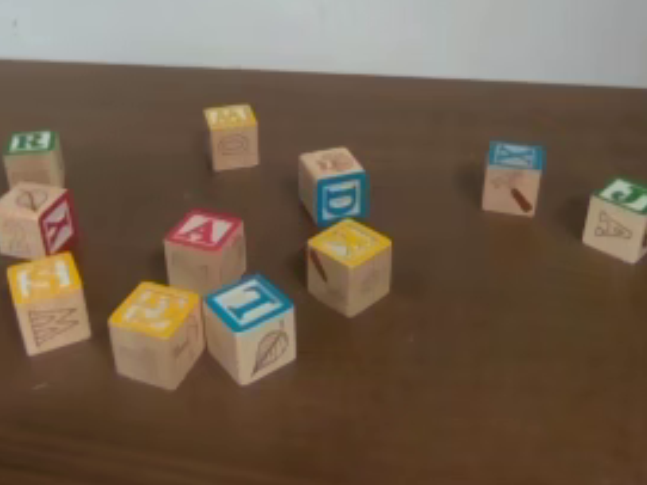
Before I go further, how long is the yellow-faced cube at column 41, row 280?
4.1cm
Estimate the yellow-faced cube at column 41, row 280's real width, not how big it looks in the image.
2.9cm
